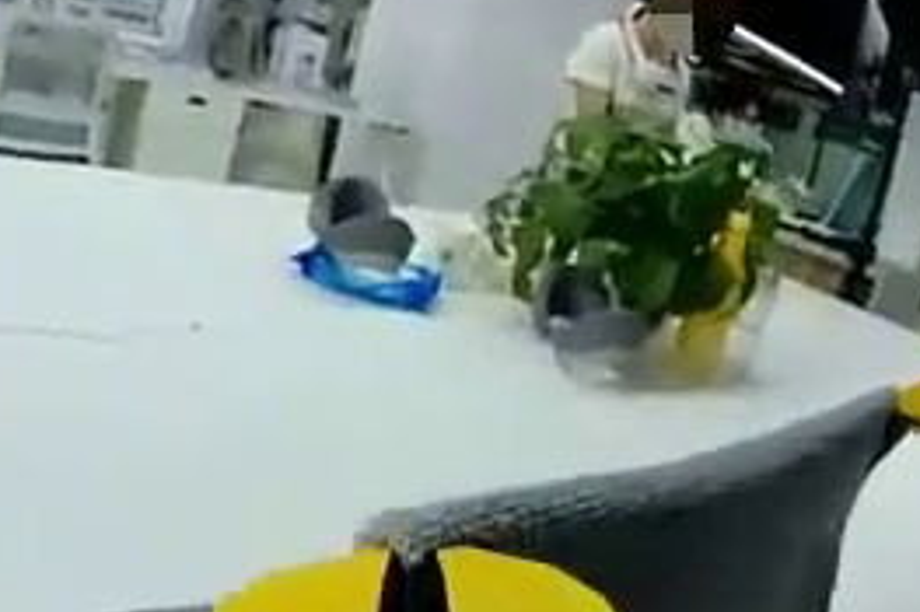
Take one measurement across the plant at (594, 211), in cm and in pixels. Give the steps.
True span ~ 35.7 cm
Endpoints: (500, 196), (769, 239)
Span in the image = sqrt((769 - 500)**2 + (239 - 196)**2) = 272 px
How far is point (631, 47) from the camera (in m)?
1.843
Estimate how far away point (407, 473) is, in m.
0.506
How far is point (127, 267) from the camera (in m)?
0.737
